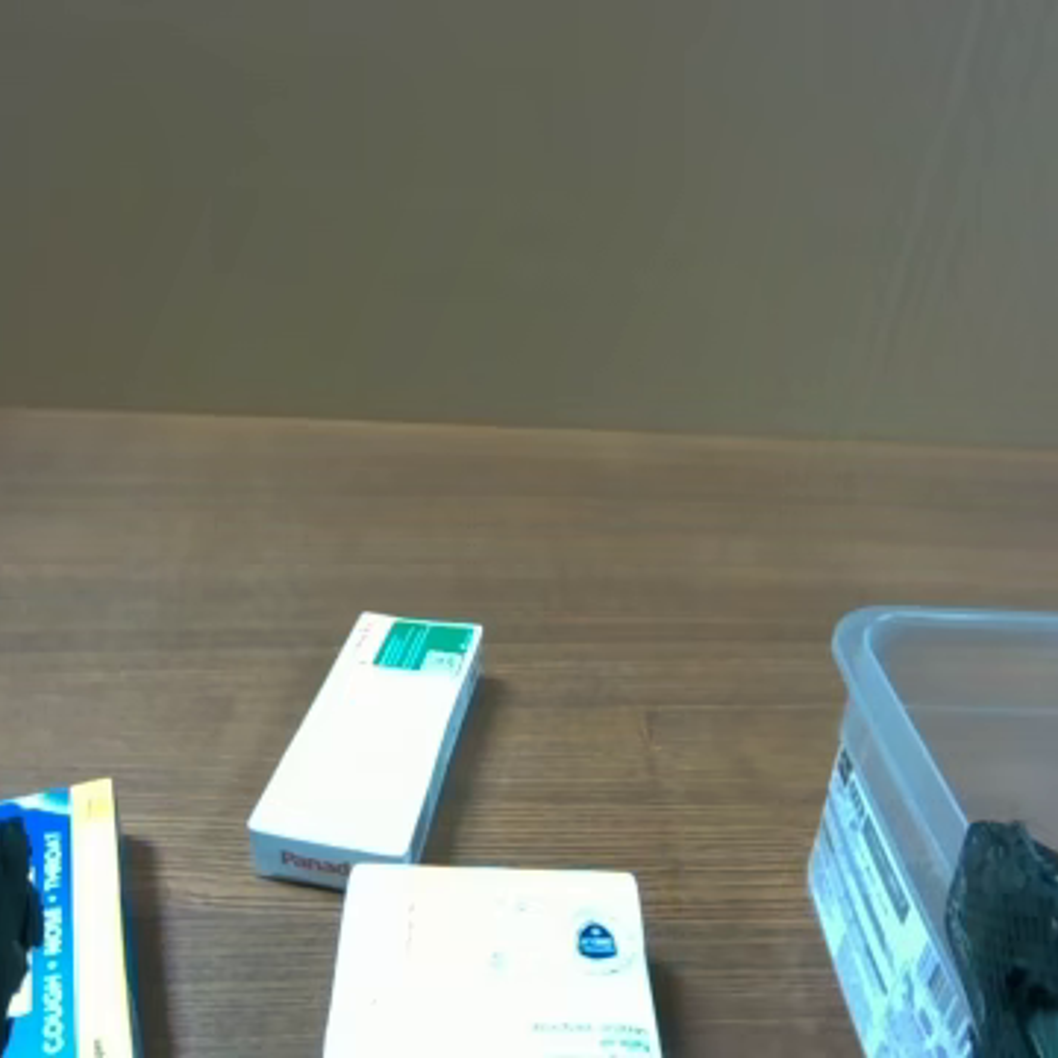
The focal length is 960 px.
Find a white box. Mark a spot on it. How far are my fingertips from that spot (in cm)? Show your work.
Where the fingertips would meet: at (488, 869), depth: about 9.5 cm
White box: at (351, 797), depth: about 30.0 cm
Forward = object depth - fingertip depth = 30.0 - 9.5 = 20.5 cm
Right of the fingertips: about -4.5 cm
Down from the fingertips: about 5.0 cm
Total distance = sqrt(forward^2 + right^2 + down^2) = sqrt(20.5^2 + (-4.5)^2 + 5.0^2) = 21.6 cm
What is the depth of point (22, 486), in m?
0.519
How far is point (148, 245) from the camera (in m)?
0.561
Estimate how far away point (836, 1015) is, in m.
0.272
